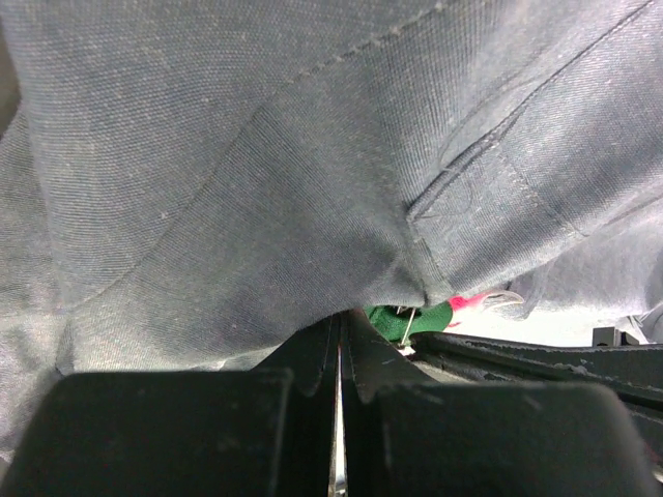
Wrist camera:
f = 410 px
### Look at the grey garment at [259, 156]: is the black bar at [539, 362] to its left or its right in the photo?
right

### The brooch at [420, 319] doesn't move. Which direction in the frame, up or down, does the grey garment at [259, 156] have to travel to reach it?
down

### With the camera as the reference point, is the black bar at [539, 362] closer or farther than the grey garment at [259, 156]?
farther

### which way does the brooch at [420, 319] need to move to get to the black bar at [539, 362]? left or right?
right

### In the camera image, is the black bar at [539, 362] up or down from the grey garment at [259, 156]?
down

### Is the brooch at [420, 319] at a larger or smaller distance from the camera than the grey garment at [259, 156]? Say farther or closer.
farther

